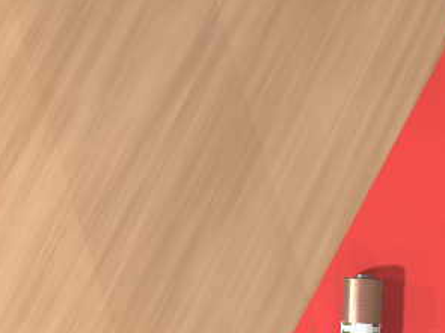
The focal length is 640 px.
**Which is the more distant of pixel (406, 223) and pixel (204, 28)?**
It's pixel (204, 28).

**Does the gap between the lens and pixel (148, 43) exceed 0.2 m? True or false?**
true

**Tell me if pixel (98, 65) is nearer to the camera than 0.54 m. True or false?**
true

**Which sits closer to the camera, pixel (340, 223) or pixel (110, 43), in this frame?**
Pixel (340, 223) is closest.

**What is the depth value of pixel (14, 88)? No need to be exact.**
Around 0.29 m.

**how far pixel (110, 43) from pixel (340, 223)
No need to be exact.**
It comes to 0.13 m.

